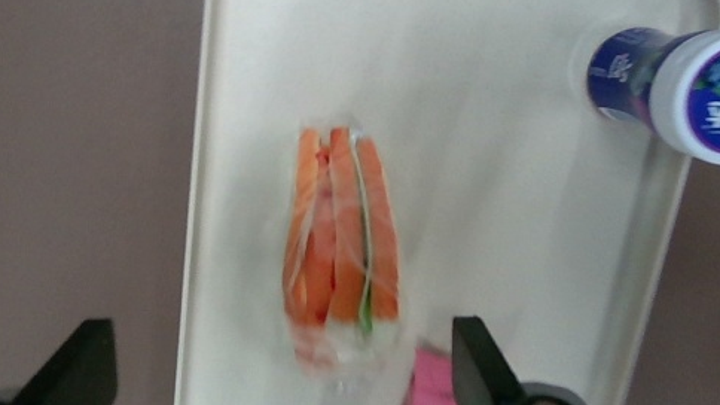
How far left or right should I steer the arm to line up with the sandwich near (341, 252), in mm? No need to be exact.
Right: 16 mm

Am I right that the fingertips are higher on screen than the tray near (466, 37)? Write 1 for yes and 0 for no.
0

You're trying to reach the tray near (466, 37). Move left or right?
Right

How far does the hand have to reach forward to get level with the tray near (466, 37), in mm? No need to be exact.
About 156 mm

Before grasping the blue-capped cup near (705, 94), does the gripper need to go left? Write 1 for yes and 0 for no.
0

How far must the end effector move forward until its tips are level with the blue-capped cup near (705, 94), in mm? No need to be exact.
About 77 mm

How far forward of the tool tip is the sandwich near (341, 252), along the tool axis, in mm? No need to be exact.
About 72 mm

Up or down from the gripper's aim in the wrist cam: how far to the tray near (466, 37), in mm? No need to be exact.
Up: 80 mm

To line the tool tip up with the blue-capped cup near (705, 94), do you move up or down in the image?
Up

